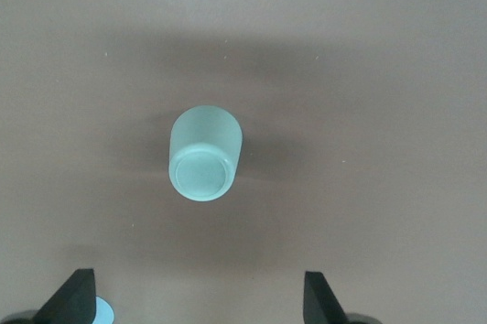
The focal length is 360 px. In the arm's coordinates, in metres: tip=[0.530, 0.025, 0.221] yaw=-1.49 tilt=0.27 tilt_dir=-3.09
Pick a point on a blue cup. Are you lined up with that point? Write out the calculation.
Blue cup: pixel (207, 135)
Spot straight below the gripper: (212, 156)
Error right in the image ~ -0.005 m
Error up in the image ~ 0.011 m
Image right, in the arm's axes = (cos(yaw), sin(yaw)) = (cos(-1.49), sin(-1.49)) = (0.081, -0.997)
Image up, in the arm's axes = (-sin(yaw), cos(yaw)) = (0.997, 0.081)
Move = error right * image right + error up * image up = -0.005 * (0.081, -0.997) + 0.011 * (0.997, 0.081) = (0.011, 0.006) m
New position = tip + move = (0.530, 0.025) + (0.011, 0.006) = (0.541, 0.031) m
Length of the move = sqrt(0.011**2 + 0.006**2) = 0.013 m
Lined up (within 0.02 m)? 0.013 < 0.02, so yes
